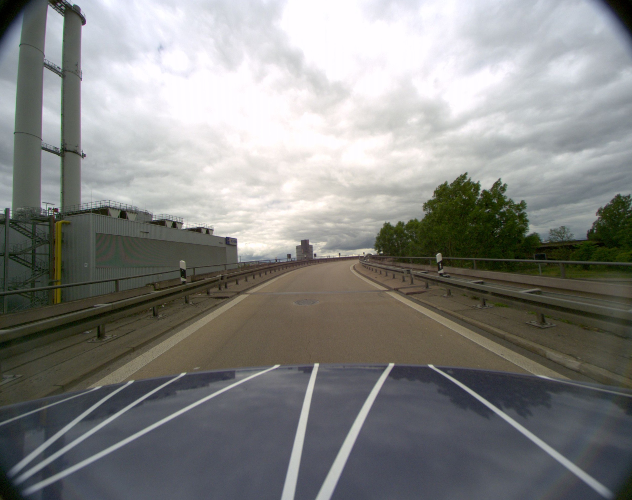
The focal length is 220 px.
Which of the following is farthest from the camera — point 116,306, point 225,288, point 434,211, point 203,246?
point 203,246

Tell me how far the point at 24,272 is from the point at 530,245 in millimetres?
60241

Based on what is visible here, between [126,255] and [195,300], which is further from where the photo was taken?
[126,255]

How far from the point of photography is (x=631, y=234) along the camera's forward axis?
4559cm

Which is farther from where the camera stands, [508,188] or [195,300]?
[508,188]

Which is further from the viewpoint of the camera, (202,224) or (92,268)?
(202,224)

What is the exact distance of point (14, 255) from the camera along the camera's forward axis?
28174 millimetres

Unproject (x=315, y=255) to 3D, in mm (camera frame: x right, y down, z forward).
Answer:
(-303, 440, 35740)

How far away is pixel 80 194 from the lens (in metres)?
57.3

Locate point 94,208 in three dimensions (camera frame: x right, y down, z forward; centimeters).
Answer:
(-3529, -694, 3514)

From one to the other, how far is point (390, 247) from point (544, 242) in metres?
67.4

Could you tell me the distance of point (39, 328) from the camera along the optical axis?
12.4ft

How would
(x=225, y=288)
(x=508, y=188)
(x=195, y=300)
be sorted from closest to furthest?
(x=195, y=300), (x=225, y=288), (x=508, y=188)

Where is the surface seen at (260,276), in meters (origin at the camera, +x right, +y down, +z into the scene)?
(-3.81, 1.58, 14.83)

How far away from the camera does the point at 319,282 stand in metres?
13.3

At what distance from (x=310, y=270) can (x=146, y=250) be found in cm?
3351

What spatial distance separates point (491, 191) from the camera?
1208 centimetres

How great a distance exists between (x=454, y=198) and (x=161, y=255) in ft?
154

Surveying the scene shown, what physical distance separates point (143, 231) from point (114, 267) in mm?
7693

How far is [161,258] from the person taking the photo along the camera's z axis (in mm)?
41299

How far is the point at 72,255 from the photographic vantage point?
31.6 metres

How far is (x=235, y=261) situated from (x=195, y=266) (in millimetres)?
15521

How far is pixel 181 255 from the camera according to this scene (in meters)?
45.7
